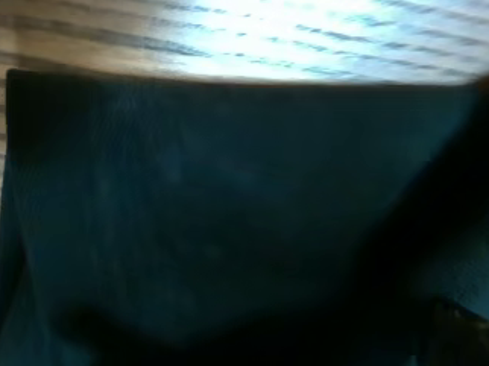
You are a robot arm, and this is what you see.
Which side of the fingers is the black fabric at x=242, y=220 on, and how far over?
right: 0.6 inches
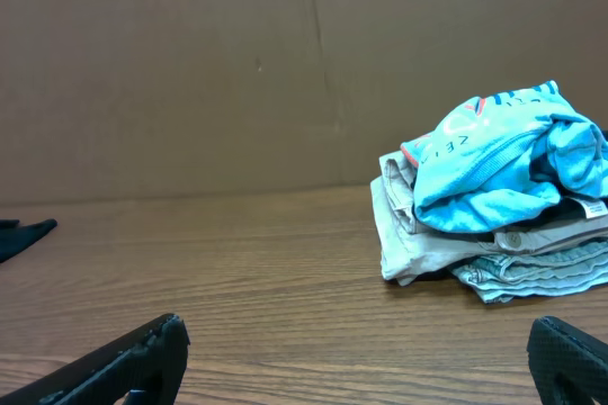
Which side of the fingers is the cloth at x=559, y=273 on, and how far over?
right: 7.5 inches
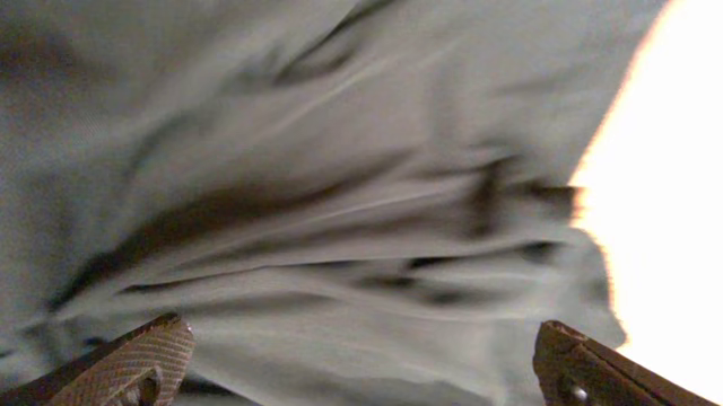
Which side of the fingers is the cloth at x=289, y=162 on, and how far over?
left: 1.6 inches
